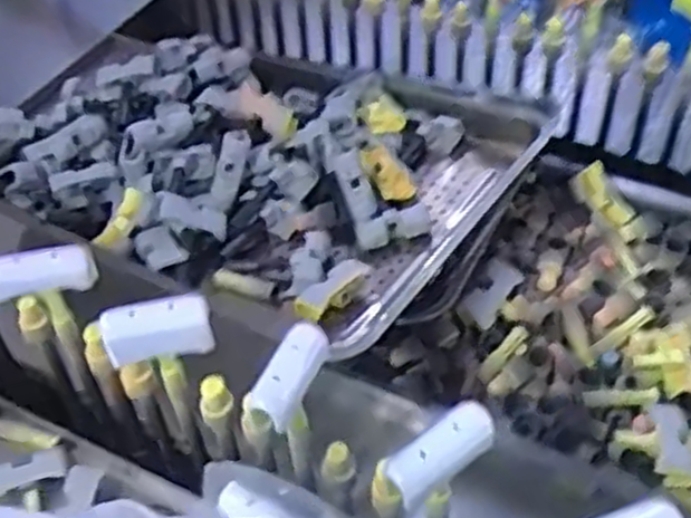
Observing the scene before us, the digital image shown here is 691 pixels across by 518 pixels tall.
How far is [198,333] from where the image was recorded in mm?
626

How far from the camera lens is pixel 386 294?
33.02 inches

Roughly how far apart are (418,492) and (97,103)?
2.194 feet

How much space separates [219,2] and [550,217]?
0.63 meters

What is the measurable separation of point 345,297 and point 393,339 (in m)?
0.09

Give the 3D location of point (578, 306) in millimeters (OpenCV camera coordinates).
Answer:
(243, 49, 896)

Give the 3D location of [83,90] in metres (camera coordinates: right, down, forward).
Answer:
(-0.314, -0.201, 1.035)

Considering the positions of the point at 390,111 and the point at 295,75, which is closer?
the point at 390,111

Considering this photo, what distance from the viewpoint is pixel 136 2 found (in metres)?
1.33

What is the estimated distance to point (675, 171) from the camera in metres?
1.04

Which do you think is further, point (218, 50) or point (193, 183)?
point (218, 50)

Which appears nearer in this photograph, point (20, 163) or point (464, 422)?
point (464, 422)

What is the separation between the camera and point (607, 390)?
83.2 centimetres

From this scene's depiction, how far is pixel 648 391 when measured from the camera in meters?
0.82

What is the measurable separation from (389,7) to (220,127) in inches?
10.58

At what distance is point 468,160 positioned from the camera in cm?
95.7

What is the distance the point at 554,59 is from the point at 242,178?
0.41 m

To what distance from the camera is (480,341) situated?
86.6 cm

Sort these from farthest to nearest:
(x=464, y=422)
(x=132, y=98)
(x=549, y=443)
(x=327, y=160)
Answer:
1. (x=132, y=98)
2. (x=327, y=160)
3. (x=549, y=443)
4. (x=464, y=422)

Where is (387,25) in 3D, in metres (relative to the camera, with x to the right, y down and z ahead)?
(0.054, -0.297, 1.094)

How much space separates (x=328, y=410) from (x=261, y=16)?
56.2cm

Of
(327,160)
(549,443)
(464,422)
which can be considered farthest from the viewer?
(327,160)

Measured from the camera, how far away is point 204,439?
2.380 ft
